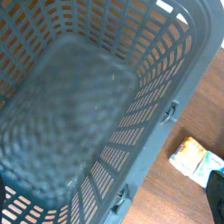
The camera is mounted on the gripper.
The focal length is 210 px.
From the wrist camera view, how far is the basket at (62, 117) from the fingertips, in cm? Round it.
39 centimeters.
